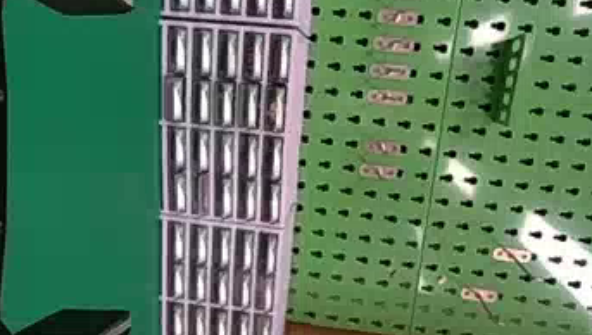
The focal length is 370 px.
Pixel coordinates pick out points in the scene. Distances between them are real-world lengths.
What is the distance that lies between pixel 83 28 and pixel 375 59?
0.48 meters

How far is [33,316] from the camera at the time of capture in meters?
0.43

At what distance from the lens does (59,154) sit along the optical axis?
1.474 ft

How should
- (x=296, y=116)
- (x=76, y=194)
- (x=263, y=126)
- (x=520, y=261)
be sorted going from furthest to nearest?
(x=520, y=261) > (x=296, y=116) > (x=263, y=126) > (x=76, y=194)

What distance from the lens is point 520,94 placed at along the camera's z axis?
2.043 ft

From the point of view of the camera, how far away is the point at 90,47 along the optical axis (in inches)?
19.14

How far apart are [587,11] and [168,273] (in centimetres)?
90.3

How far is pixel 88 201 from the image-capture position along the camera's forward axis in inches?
19.63

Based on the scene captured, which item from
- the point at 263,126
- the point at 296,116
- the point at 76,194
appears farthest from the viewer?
the point at 296,116

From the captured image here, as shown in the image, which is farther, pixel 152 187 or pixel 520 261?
pixel 520 261

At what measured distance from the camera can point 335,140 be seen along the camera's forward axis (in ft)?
2.48

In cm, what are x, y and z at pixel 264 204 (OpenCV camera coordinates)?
(-5.3, 6.4, 65.2)

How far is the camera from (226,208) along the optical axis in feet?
2.16

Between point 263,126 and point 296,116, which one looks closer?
point 263,126

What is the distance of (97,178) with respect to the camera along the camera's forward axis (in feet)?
1.68

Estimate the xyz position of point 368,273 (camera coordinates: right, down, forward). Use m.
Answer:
(0.159, 0.232, 0.808)

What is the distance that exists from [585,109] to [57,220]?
34.31 inches

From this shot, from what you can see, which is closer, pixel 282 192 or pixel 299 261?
pixel 282 192

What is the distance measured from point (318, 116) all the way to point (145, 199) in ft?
1.16

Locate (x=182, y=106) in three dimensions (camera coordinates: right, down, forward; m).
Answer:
(-0.187, -0.102, 0.626)

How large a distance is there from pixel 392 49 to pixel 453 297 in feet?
1.77

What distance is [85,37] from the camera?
47.7 cm

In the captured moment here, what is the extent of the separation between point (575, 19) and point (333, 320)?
2.542 feet
